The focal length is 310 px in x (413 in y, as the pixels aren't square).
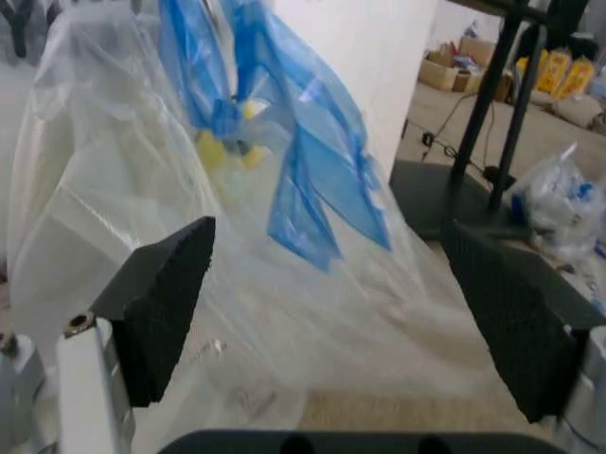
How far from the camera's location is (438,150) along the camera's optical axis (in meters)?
1.886

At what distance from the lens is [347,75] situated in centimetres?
46.3

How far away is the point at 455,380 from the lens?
68.1 cm

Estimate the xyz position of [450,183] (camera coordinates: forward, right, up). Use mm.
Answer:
(1286, 622, 140)

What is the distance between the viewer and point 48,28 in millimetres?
208

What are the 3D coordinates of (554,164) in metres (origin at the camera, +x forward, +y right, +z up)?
(1.140, 0.944, 0.180)

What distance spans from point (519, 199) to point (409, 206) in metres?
0.488

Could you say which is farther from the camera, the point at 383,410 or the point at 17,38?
the point at 383,410

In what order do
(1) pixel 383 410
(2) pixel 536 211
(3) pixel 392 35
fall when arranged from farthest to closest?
(2) pixel 536 211 > (1) pixel 383 410 > (3) pixel 392 35

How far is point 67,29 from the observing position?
208 millimetres

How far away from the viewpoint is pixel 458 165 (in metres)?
1.348

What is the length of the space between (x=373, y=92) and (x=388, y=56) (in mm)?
49

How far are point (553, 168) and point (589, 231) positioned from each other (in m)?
0.209

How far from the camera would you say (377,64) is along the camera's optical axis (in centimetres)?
49.4

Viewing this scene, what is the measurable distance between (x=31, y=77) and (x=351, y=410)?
54.8cm

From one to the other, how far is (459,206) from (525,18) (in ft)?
1.615

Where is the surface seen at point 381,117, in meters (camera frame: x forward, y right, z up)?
(0.557, 0.143, 0.151)

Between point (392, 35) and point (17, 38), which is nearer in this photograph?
point (17, 38)

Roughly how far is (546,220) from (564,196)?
0.086 metres

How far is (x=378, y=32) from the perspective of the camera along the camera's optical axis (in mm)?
468

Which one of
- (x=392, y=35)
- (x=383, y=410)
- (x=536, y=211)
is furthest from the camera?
(x=536, y=211)

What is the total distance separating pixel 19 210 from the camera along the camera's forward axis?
0.223 m
